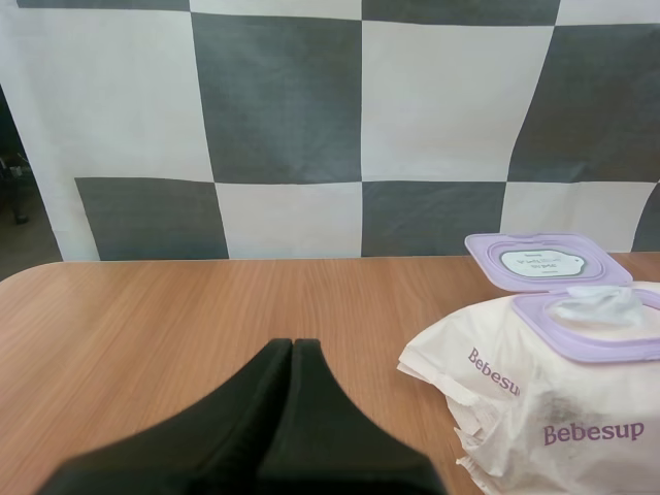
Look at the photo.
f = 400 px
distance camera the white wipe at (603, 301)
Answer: 24.8 cm
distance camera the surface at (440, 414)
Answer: 27.1 cm
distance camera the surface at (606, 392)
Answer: 20.2 cm
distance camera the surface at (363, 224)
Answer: 44.5 cm
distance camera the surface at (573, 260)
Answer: 30.3 cm
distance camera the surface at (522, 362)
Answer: 22.1 cm
